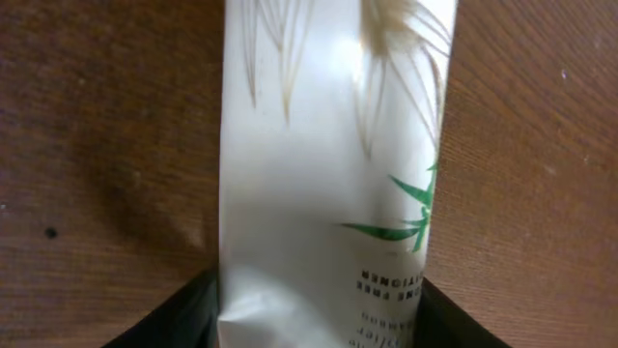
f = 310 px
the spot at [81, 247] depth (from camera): 3.3 inches
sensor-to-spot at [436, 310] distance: 2.7 inches
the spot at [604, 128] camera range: 7.3 inches
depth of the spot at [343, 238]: 3.0 inches
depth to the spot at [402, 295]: 2.9 inches
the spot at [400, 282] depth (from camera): 2.8 inches
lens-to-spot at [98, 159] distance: 3.2 inches
